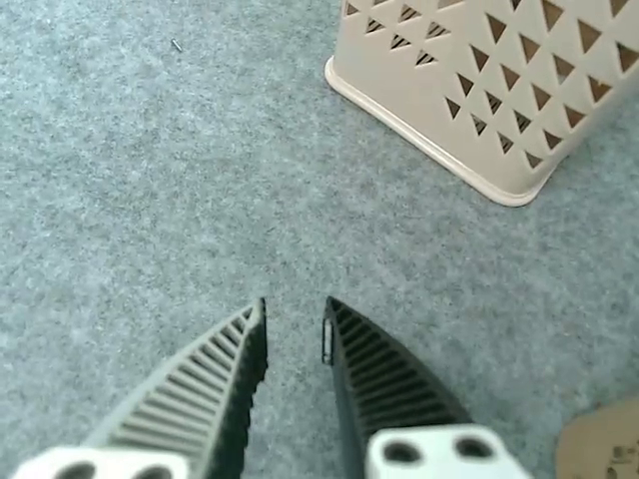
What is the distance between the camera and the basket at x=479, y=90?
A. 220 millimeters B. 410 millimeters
A. 220 millimeters
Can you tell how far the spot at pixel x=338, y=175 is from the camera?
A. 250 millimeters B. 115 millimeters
A. 250 millimeters
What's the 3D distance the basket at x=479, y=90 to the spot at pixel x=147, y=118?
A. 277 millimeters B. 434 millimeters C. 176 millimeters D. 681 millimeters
C. 176 millimeters
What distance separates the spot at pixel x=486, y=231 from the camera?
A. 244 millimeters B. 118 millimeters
A. 244 millimeters
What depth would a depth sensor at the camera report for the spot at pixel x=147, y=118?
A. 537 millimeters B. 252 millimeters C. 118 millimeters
B. 252 millimeters
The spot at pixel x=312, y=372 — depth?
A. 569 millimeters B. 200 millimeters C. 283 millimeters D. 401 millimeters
B. 200 millimeters
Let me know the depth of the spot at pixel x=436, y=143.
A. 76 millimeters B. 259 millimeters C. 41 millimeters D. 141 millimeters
B. 259 millimeters
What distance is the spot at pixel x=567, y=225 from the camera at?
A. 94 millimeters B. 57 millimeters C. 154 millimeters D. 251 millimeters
D. 251 millimeters
